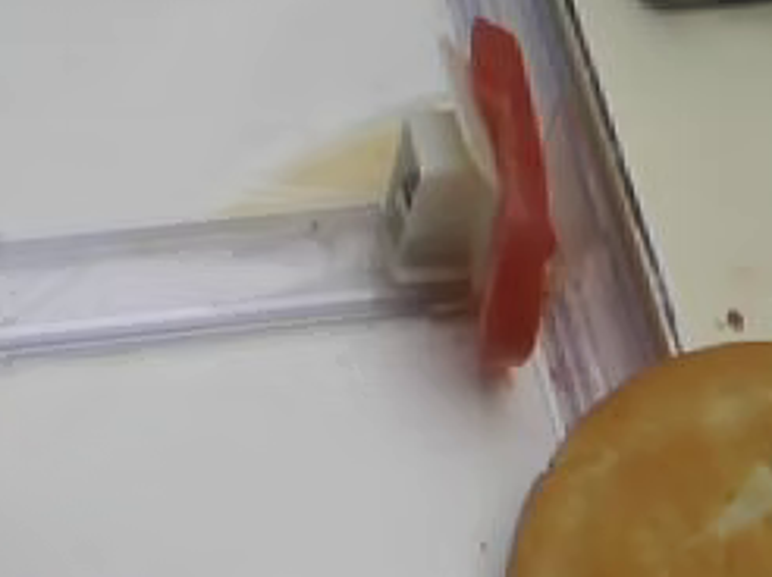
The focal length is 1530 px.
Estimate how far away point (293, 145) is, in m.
0.409
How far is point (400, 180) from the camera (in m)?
0.369
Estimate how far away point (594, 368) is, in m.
0.373
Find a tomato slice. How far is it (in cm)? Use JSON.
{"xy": [519, 261], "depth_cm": 33.1}
